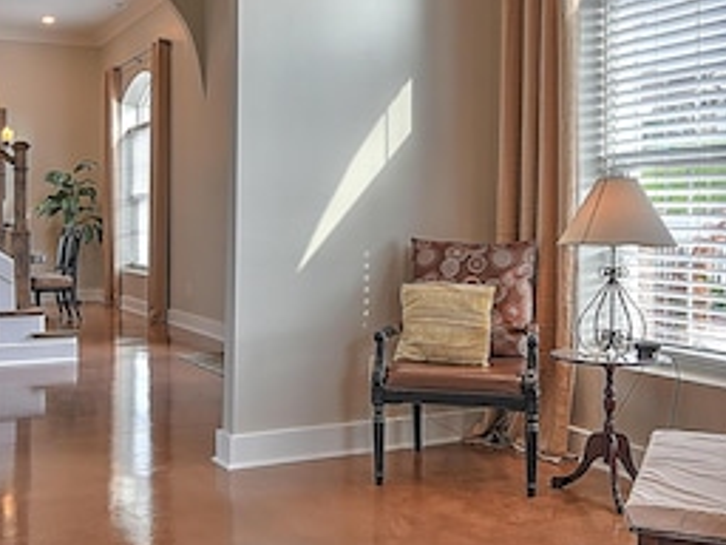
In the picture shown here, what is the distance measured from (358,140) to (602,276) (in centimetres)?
138

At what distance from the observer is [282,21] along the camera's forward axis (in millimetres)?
4692

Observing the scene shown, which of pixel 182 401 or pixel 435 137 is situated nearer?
pixel 435 137

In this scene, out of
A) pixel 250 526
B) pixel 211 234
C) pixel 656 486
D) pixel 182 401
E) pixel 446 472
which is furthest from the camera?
pixel 211 234

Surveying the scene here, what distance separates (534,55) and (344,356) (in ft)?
5.85

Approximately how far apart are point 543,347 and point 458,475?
29.4 inches

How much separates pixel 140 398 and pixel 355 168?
248 cm

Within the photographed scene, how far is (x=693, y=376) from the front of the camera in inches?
170

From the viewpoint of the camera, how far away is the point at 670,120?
4469 millimetres

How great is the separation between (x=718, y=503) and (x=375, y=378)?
7.49 ft

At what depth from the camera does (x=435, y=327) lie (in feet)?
15.3

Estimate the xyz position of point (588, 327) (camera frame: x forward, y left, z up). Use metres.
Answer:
(4.82, -1.09, -0.26)

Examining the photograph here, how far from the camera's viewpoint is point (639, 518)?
7.71 feet

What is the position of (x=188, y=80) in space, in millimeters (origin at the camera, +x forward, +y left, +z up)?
(9362, 1696, 1864)

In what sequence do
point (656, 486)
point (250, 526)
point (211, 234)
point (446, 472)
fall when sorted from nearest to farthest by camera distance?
point (656, 486) → point (250, 526) → point (446, 472) → point (211, 234)

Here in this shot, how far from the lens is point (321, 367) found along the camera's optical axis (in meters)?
4.93

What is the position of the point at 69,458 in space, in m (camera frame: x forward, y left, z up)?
(4.89, 1.46, -0.92)

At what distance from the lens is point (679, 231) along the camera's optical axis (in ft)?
14.6

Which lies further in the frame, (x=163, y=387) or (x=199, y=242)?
(x=199, y=242)

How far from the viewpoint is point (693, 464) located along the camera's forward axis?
2.64 m

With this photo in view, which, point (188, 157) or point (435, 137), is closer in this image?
point (435, 137)

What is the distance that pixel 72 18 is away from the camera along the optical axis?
1131cm

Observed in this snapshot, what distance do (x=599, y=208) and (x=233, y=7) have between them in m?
1.95
